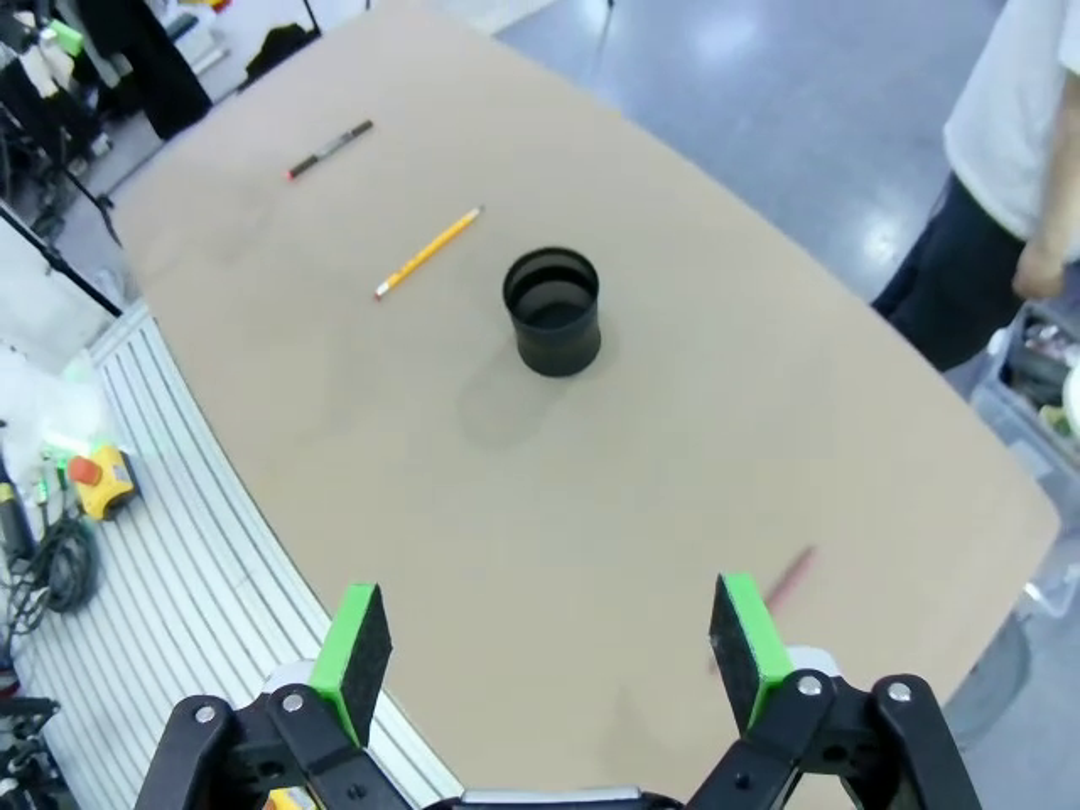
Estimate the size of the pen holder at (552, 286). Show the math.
Real size ≈ 12.1 cm
Edge pixels: (549, 248), (553, 376)
Size in pixels = √((553 - 549)² + (376 - 248)²) = 128 px
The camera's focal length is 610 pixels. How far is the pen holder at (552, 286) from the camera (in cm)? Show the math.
Distance from the camera = focal length · real size / size in pixels = 610 · 12.1 / 128 = 57.7 cm
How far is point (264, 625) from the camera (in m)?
0.668
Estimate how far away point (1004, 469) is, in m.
0.500
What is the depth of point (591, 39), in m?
2.090
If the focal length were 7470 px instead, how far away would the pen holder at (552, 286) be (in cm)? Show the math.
Distance from the camera = focal length · real size / size in pixels = 7470 · 12.1 / 128 = 706.1 cm
